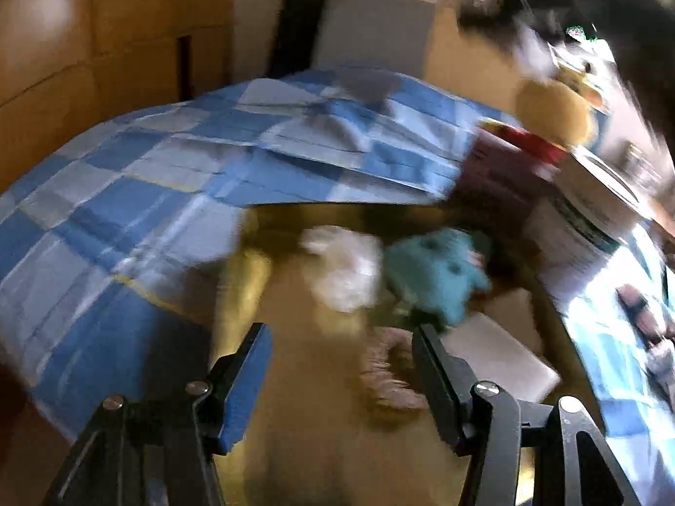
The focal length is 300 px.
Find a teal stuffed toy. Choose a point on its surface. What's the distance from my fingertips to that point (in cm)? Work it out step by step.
Where the fingertips would meet: pixel (339, 327), depth ≈ 13.1 cm
Teal stuffed toy: pixel (431, 271), depth ≈ 23.0 cm
Ahead = object depth - fingertip depth = 23.0 - 13.1 = 9.9 cm
Right of the fingertips ≈ 7.2 cm
Down from the fingertips ≈ -1.8 cm
Straight-line distance = sqrt(ahead^2 + right^2 + down^2) = sqrt(9.9^2 + 7.2^2 + (-1.8)^2) = 12.4 cm
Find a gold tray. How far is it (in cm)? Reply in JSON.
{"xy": [314, 472], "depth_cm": 16.1}
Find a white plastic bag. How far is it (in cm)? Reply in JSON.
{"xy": [344, 277], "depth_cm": 23.5}
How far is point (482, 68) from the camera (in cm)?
77.1
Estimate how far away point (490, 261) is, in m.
0.316
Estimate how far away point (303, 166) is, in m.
0.419
